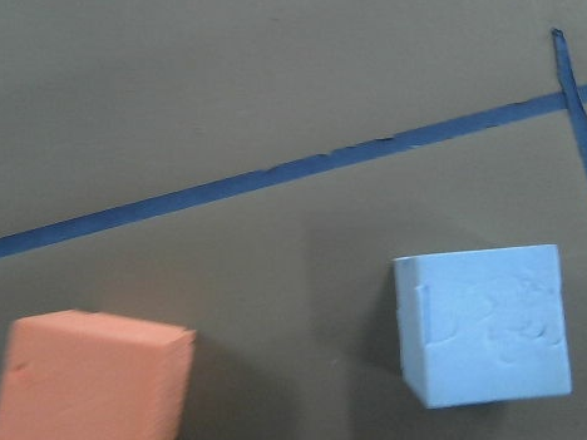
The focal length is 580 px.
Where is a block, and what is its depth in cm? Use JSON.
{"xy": [479, 312], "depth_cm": 23.7}
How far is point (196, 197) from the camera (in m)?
0.299
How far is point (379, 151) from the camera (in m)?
0.303
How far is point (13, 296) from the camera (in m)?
0.293
